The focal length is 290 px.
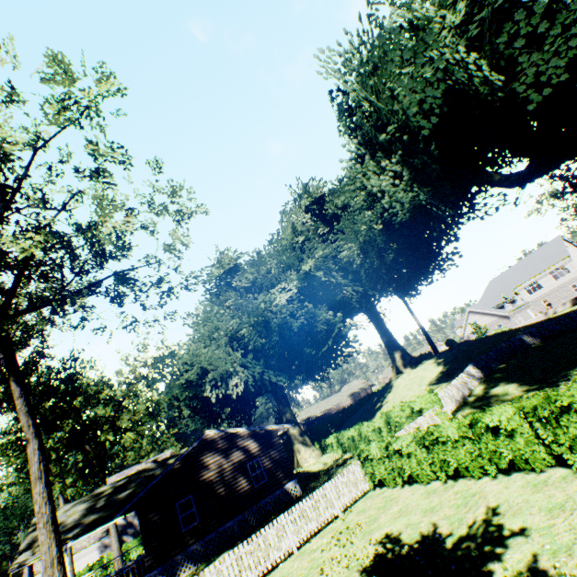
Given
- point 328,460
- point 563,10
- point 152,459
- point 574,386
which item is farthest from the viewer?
point 152,459

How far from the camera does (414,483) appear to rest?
12.5 m

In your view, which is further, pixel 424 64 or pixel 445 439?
pixel 424 64

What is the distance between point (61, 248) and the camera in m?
14.2

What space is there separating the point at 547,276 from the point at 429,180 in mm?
54116

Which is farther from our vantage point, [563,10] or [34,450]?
[34,450]

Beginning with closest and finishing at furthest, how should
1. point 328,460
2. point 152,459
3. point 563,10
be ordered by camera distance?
1. point 563,10
2. point 328,460
3. point 152,459

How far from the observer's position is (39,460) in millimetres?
11506

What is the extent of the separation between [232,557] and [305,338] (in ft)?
66.6

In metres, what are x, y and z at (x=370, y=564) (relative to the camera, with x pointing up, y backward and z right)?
(-7.88, -8.44, 2.34)

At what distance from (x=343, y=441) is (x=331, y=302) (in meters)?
15.1

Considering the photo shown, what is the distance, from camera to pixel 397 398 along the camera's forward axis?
1237 inches

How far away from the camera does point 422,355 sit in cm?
4016

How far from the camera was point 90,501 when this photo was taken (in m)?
19.7

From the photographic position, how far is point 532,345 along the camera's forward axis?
25121 millimetres

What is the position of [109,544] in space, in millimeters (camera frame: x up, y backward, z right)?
(-37648, -43581, -26255)

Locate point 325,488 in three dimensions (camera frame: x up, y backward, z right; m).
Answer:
(-9.25, -13.68, 1.71)

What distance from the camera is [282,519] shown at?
40.6 ft

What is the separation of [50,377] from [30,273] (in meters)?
9.54

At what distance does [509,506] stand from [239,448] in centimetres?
1798

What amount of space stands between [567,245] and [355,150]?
6149cm

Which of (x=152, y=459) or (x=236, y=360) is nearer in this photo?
(x=236, y=360)

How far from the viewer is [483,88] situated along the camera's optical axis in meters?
10.0
